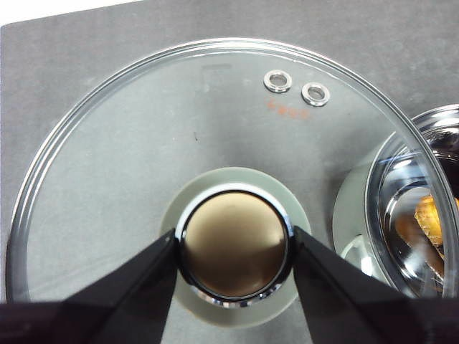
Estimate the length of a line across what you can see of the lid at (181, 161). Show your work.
Real size ≈ 19.8 cm
Edges: (22, 187), (412, 124)
Apparent size = √((412 − 22)² + (187 − 124)²) = 395 px
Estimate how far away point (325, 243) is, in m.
0.44
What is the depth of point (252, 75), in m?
0.53
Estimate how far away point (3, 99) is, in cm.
54.3
